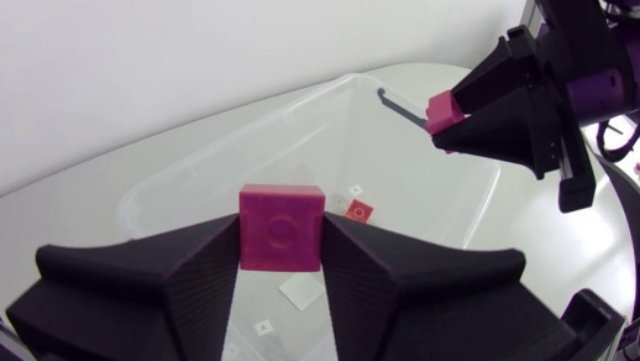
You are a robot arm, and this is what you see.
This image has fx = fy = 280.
Who is nearer to the camera, the spot at pixel 350,48 or the pink brick at 282,228? Answer in JSON.
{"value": "pink brick at 282,228"}

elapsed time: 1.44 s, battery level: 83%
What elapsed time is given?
1.44 s

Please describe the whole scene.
A black gripper in the foreground pinches a pinkish-red block above a clear plastic bin on a pale table. Another black gripper at the upper right also holds a pinkish-red block, and a few small flat pieces lie in or under the bin. A plain white wall is behind them.

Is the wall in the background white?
Yes, it is white.

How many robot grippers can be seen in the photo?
Two grippers can be seen.

From this vantage point, how far off is the spot at pixel 146,167, in millimeters? Answer in JSON.
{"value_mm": 394}

